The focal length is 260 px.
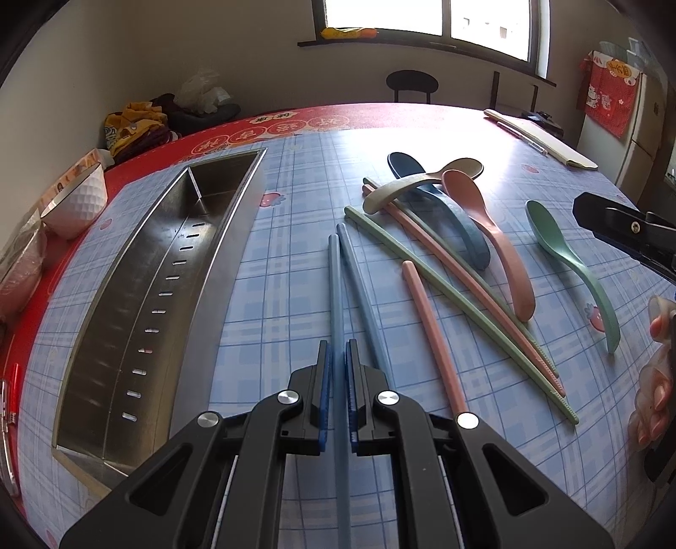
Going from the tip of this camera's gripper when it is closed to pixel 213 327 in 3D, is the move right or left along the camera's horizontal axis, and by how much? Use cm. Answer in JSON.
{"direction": "left", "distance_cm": 6.6}

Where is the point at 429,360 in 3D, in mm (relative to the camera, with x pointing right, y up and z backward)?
(49, -41, -124)

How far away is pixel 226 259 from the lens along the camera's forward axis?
0.483ft

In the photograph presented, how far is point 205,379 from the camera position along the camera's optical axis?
0.375 feet

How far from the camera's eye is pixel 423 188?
200mm

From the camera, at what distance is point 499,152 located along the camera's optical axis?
29.8cm

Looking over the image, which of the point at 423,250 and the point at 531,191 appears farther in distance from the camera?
the point at 531,191

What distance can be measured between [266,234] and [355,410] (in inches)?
6.21

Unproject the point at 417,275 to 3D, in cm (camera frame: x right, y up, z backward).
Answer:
(4.9, 0.4, -15.3)

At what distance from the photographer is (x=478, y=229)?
0.162 metres

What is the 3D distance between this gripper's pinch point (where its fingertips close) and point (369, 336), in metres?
0.019

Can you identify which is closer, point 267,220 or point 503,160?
point 267,220

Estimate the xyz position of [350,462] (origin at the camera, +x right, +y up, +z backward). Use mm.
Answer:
(7, -81, -95)

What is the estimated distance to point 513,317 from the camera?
0.421 ft

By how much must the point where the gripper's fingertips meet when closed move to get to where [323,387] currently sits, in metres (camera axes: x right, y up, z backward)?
(-0.004, -0.002, 0.047)

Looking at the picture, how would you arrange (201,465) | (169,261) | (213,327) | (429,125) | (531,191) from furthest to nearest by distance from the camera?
1. (429,125)
2. (531,191)
3. (169,261)
4. (213,327)
5. (201,465)

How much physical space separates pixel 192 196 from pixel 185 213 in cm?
2.4

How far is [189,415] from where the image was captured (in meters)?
0.091

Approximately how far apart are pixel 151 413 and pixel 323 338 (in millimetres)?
114

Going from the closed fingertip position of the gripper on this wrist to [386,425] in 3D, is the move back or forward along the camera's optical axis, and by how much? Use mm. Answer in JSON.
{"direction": "back", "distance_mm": 63}

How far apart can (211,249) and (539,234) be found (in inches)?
9.31

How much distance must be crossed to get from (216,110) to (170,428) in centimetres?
111.2

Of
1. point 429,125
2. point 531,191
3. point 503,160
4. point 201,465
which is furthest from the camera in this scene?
point 429,125

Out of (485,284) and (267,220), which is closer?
(485,284)

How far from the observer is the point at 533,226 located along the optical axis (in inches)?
6.55

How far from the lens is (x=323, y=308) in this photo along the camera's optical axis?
0.150 m

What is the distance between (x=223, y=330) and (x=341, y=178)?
18.2cm
